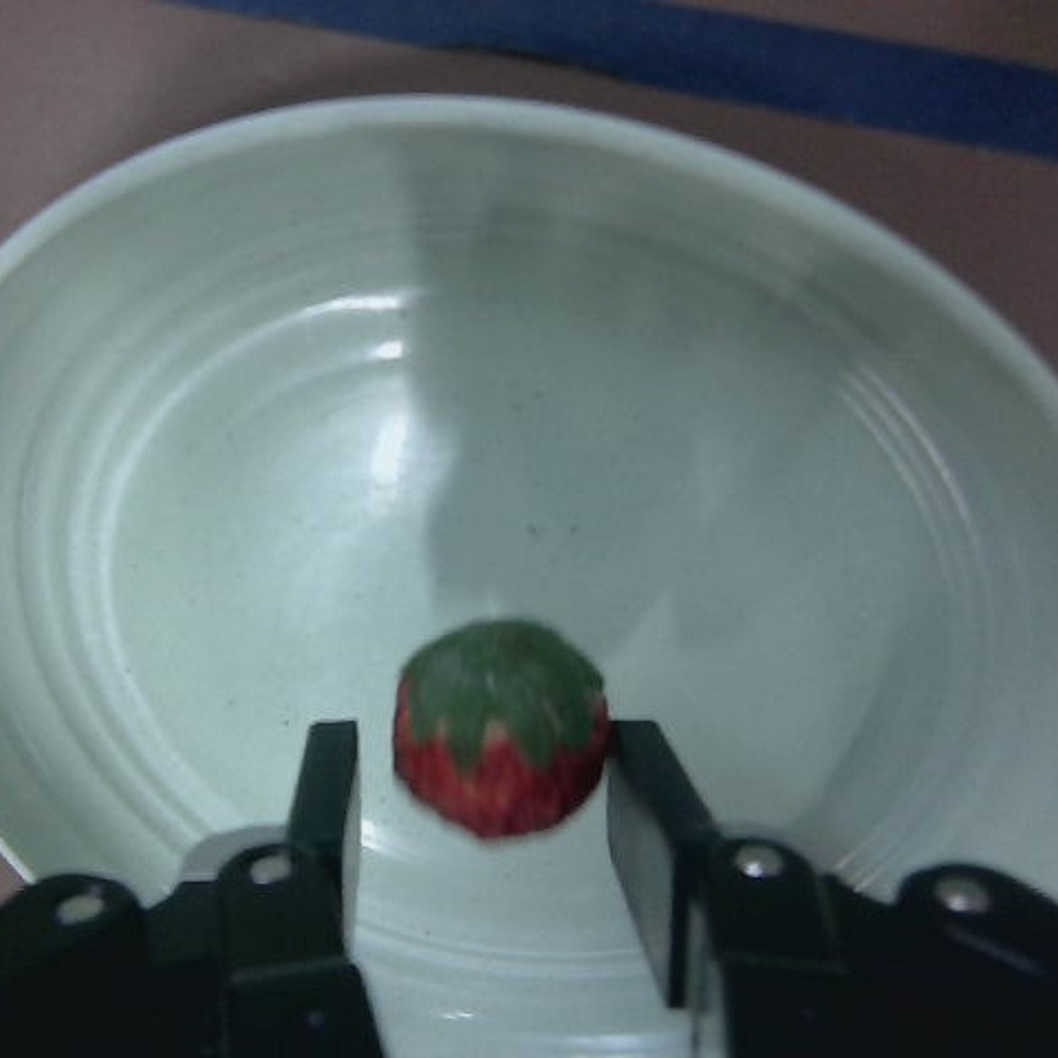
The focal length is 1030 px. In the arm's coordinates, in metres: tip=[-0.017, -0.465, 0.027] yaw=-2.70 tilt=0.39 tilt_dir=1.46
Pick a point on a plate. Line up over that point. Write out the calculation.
Plate: at (342, 380)
Going straight down, the gripper lands at: (508, 682)
Gap right in the image ~ -0.026 m
Gap up in the image ~ 0.055 m
Image right, in the arm's axes = (cos(yaw), sin(yaw)) = (cos(-2.70), sin(-2.70)) = (-0.904, -0.427)
Image up, in the arm's axes = (-sin(yaw), cos(yaw)) = (0.427, -0.904)
Move = gap right * image right + gap up * image up = -0.026 * (-0.904, -0.427) + 0.055 * (0.427, -0.904) = (0.047, -0.039) m
Target = tip + move = (-0.017, -0.465) + (0.047, -0.039) = (0.030, -0.504) m
Length of the move = sqrt(0.047**2 + (-0.039)**2) = 0.061 m
Lined up before the move (within 0.02 m)? 0.061 >= 0.02, so no
